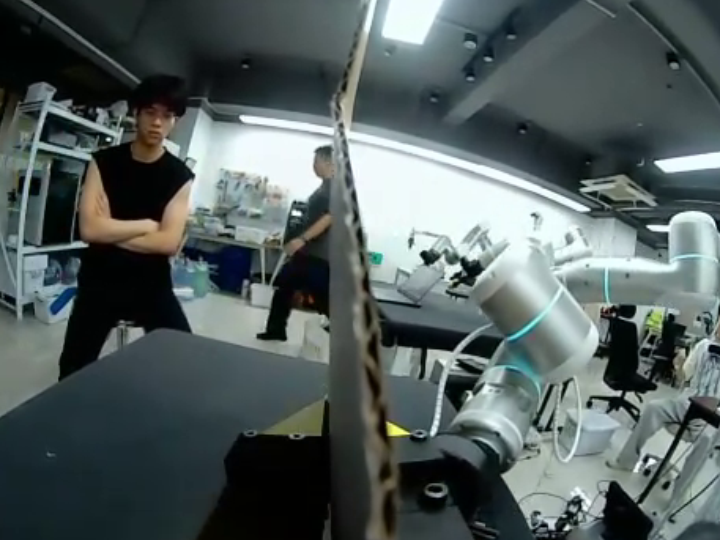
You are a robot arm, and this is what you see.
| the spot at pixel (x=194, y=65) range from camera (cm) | 387.3 |
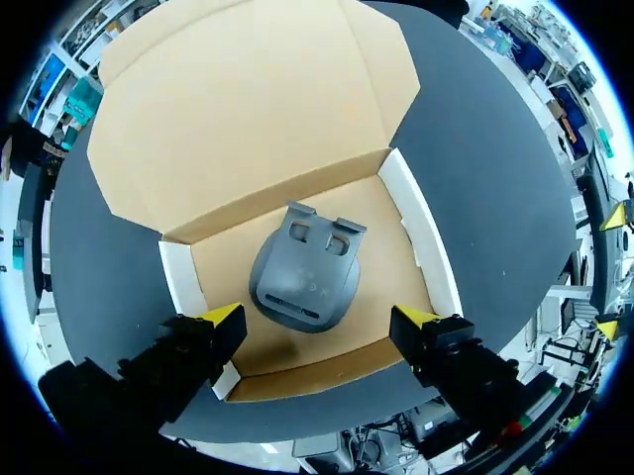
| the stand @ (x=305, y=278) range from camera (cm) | 14.3 |
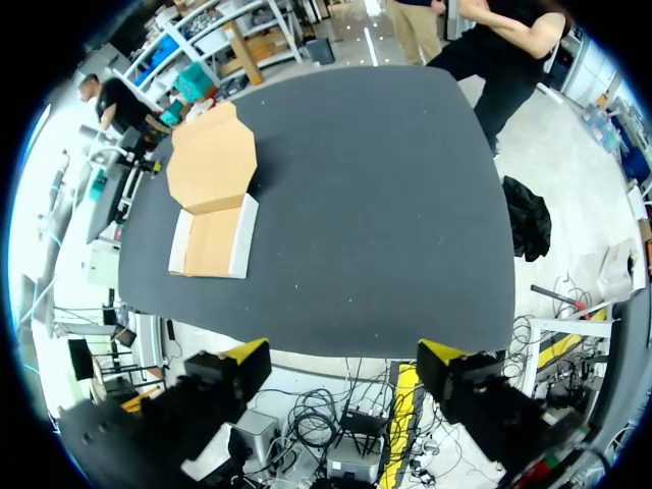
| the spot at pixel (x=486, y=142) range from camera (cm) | 30.1 |
